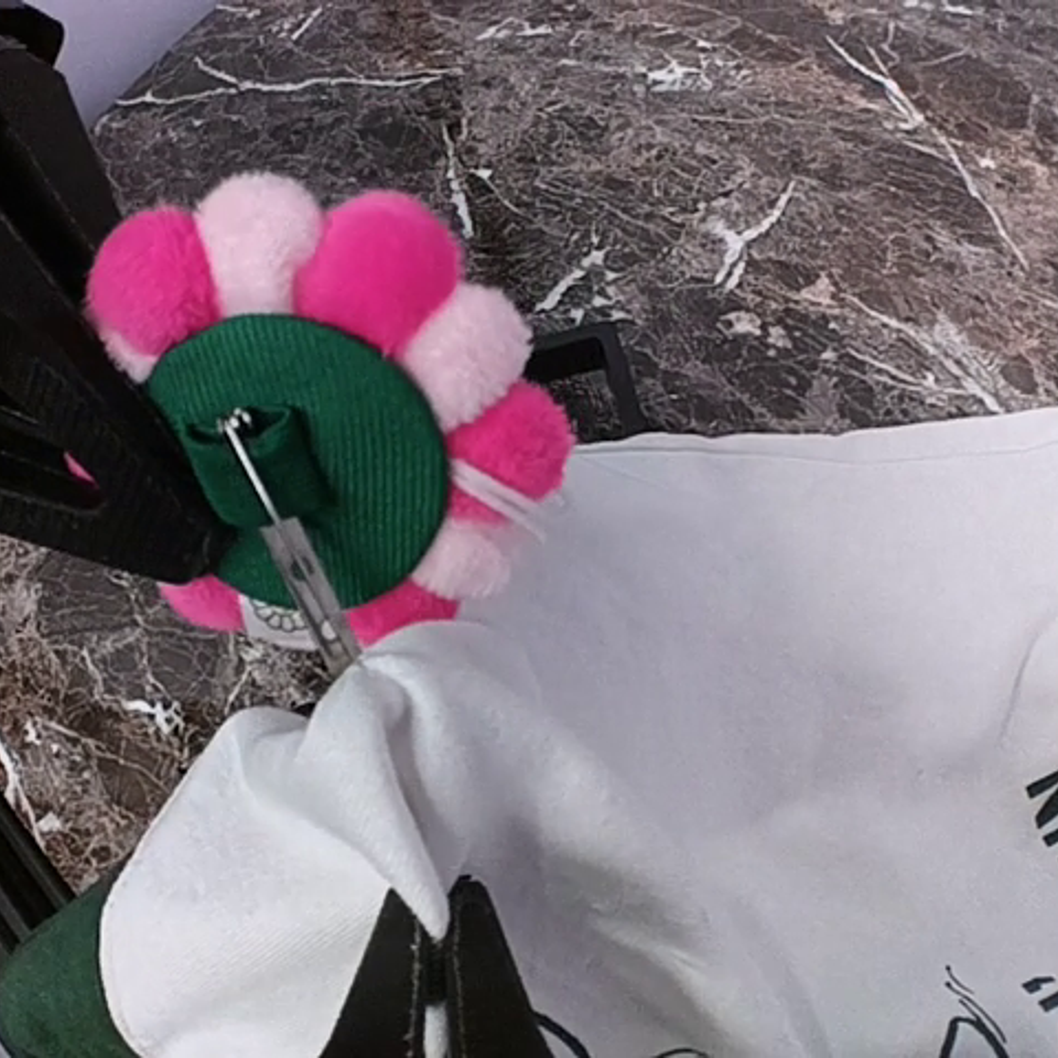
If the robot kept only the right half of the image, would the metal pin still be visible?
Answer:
no
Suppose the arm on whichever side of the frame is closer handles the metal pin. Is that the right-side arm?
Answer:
no
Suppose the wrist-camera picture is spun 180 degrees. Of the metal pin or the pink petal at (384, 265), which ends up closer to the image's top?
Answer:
the metal pin
